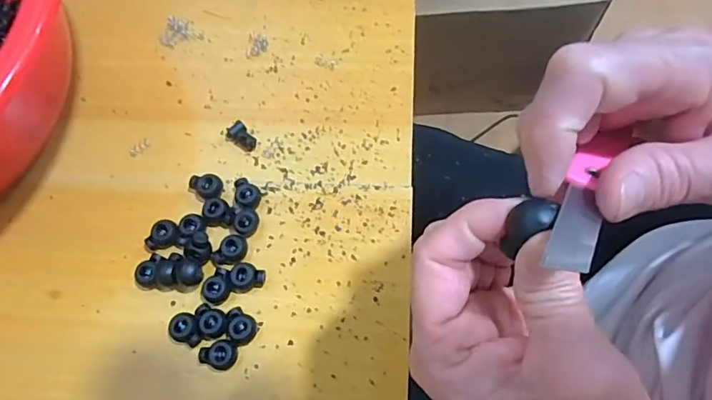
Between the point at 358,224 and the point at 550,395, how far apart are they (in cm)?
20.4

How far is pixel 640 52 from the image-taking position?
5.88 inches

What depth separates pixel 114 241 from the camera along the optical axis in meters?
0.347

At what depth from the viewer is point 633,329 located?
27.0cm

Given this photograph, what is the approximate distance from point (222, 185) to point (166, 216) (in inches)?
1.75

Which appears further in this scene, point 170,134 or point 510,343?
point 170,134

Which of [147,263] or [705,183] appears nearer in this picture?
[705,183]

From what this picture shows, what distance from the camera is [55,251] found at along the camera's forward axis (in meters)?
0.346

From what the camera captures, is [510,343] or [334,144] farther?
[334,144]

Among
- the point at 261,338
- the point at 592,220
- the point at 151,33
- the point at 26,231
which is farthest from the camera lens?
the point at 151,33

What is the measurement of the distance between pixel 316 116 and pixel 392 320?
0.513 ft

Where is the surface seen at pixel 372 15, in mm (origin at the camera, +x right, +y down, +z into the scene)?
(13, -147, 401)

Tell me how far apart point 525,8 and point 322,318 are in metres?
0.529

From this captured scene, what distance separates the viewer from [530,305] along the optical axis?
0.165m

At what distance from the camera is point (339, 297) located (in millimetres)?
323

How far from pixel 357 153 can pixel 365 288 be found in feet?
0.316

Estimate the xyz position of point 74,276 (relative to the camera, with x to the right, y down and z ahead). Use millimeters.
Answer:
(-188, 51, 338)

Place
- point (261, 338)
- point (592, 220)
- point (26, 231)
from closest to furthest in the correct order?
point (592, 220), point (261, 338), point (26, 231)

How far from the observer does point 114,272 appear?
0.338 metres

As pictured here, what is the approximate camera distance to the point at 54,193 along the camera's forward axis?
360 millimetres

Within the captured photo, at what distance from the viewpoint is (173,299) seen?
329mm

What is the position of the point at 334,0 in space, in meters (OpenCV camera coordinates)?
(-0.018, -0.162, 0.410)

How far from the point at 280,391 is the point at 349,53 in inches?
9.72
